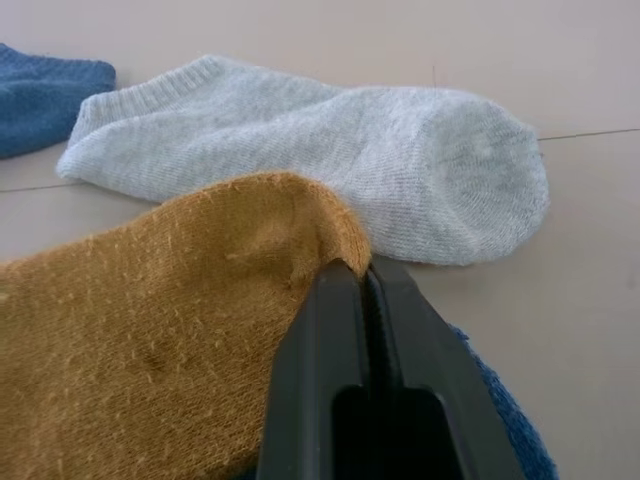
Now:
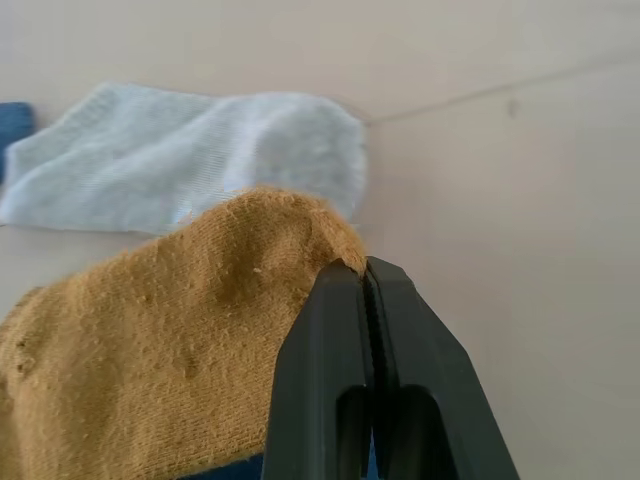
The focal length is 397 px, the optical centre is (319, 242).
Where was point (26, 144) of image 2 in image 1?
[106, 98]
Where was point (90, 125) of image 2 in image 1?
[187, 91]
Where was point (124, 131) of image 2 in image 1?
[228, 102]
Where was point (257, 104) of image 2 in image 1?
[400, 95]
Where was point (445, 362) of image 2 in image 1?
on the gripper
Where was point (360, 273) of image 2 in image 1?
on the gripper
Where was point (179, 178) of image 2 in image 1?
[297, 158]
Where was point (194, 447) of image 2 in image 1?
moved
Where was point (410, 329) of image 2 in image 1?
on the gripper
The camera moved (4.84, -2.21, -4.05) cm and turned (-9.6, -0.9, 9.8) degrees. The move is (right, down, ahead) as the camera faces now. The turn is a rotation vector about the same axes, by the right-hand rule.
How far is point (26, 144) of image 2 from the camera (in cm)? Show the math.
Match in image 1: (106, 98)
Lens distortion: small
Corrected for the turn = (106, 98) rotated by (9.6, 0.9, -9.8) degrees = (71, 61)
Parallax in y = 61 − 144 = -83 px
Pixels from centre = 61 − 242 = -181 px
Depth = (focal length × move down − pixels from centre × move ahead) / parallax = (397 × (-2.21) − (-181) × (-4.05)) / (-83) = (-877.37 − 733.05) / (-83) = -1610.42 / (-83) = 19.4 cm
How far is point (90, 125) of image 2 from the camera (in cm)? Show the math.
Match in image 1: (187, 91)
Lens distortion: small
Corrected for the turn = (187, 91) rotated by (9.6, 0.9, -9.8) degrees = (153, 37)
Parallax in y = 37 − 125 = -88 px
Pixels from centre = 37 − 242 = -205 px
Depth = (focal length × move down − pixels from centre × move ahead) / parallax = (397 × (-2.21) − (-205) × (-4.05)) / (-88) = (-877.37 − 830.25) / (-88) = -1707.62 / (-88) = 19.4 cm
